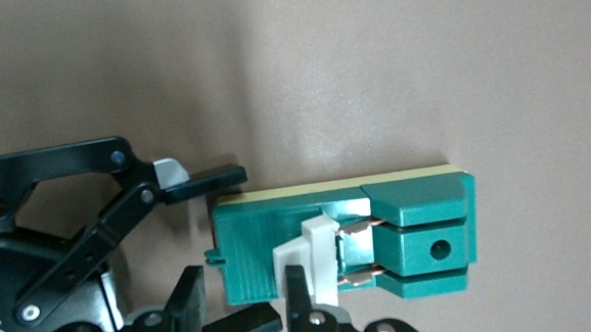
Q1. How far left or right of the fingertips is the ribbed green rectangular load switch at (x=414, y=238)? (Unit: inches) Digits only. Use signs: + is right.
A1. 2.7

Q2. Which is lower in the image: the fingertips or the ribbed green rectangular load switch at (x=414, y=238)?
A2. the fingertips

